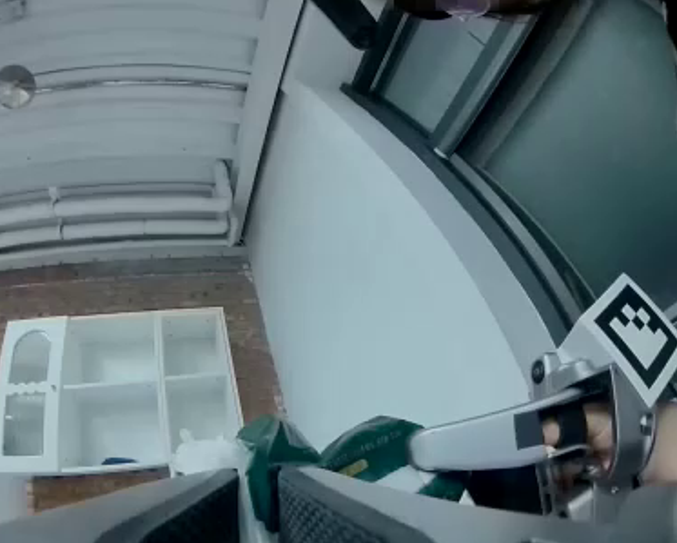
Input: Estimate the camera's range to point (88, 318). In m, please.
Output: 0.805 metres, roughly.
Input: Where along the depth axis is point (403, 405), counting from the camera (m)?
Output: Around 0.688 metres.
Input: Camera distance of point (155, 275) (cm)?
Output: It's roughly 140.6 centimetres from the lens.
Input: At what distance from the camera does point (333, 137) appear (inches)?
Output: That's 39.0 inches.
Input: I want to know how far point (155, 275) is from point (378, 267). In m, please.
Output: 1.325 metres
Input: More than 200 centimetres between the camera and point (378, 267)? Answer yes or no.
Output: no
